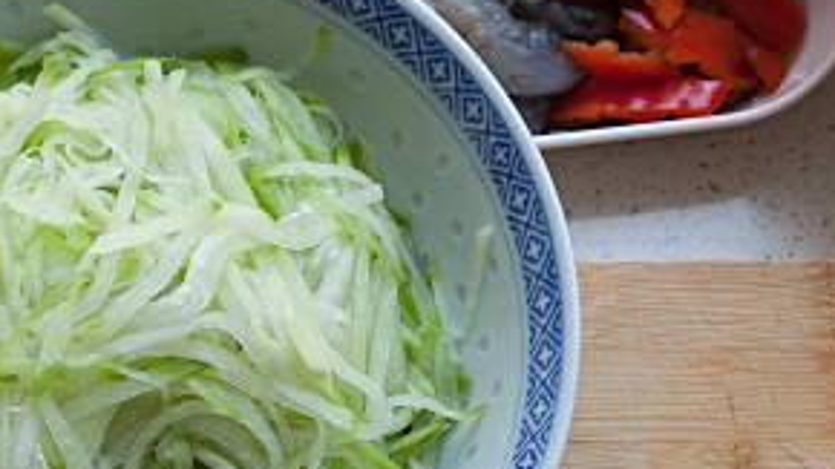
How big is the red bell pepper strip located at 637,99 along its longest side in meters? -> 0.049
The red bell pepper strip located at 637,99 or the shredded zucchini located at 56,386, which one's closer? -> shredded zucchini
